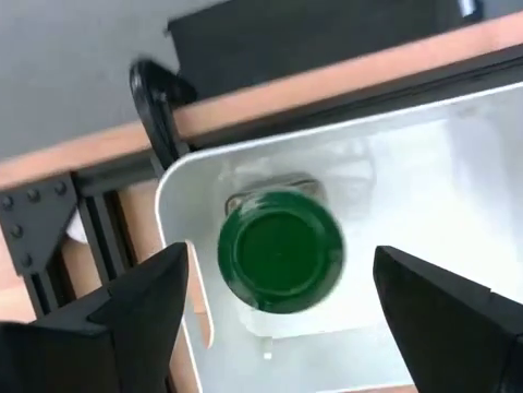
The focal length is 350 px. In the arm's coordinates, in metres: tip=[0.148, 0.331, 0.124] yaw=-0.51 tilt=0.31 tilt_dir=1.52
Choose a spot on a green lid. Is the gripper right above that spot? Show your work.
Green lid: pixel (279, 240)
Going straight down, the gripper lands at: (275, 251)
Offset right in the picture ≈ 0.001 m
Offset up in the picture ≈ 0.004 m
Picture right, in the arm's axes = (cos(yaw), sin(yaw)) = (cos(-0.51), sin(-0.51)) = (0.873, -0.488)
Picture up, in the arm's axes = (-sin(yaw), cos(yaw)) = (0.488, 0.873)
Move = offset right × picture right + offset up × picture up = 0.001 × (0.873, -0.488) + 0.004 × (0.488, 0.873) = (0.003, 0.003) m
Target = tip + move = (0.148, 0.331) + (0.003, 0.003) = (0.151, 0.334) m
Distance to move = √(0.003² + 0.003²) = 0.004 m
Lined up (within 0.02 m)? 0.004 < 0.02, so yes
